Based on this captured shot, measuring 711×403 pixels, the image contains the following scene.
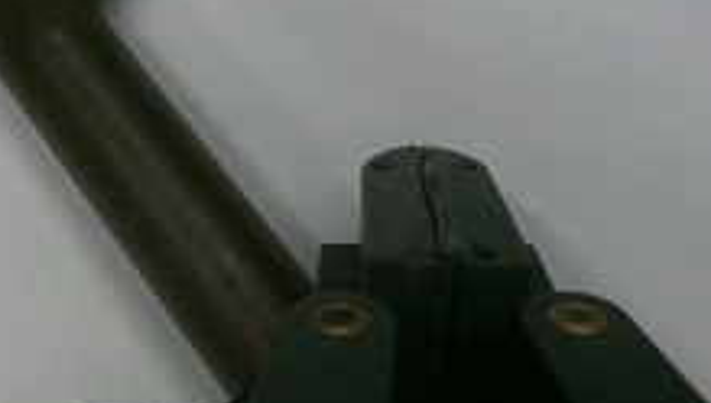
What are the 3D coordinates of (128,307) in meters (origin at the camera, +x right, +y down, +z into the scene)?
(-0.035, 0.016, 0.111)

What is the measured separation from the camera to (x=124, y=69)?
0.296 ft

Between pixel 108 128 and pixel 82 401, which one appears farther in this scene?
pixel 82 401

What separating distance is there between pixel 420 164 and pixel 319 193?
0.087 feet

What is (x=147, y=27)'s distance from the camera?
0.404 feet

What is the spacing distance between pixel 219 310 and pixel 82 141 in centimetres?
2.7

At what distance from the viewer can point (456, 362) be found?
3.04 inches

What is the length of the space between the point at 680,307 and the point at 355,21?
75 mm

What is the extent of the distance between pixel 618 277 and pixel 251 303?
0.067m

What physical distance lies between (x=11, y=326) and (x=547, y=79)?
0.098m

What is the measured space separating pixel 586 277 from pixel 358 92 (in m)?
0.050

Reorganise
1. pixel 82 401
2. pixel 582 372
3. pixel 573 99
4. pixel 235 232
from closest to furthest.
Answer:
pixel 582 372 → pixel 235 232 → pixel 82 401 → pixel 573 99

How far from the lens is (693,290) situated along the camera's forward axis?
0.392 feet

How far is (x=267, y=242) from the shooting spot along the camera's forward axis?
86 mm

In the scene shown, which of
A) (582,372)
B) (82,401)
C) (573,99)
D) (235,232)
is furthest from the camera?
(573,99)

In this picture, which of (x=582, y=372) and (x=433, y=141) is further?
(x=433, y=141)

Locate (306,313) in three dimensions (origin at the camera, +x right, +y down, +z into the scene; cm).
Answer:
(-0.5, 1.1, 7.2)

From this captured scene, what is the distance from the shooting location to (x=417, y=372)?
78mm

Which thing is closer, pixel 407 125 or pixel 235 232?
pixel 235 232

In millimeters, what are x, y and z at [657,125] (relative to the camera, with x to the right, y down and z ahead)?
(55, -14, 127)

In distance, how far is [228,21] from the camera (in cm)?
12.5

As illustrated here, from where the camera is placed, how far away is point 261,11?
0.126 m

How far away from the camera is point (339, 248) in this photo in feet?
0.284
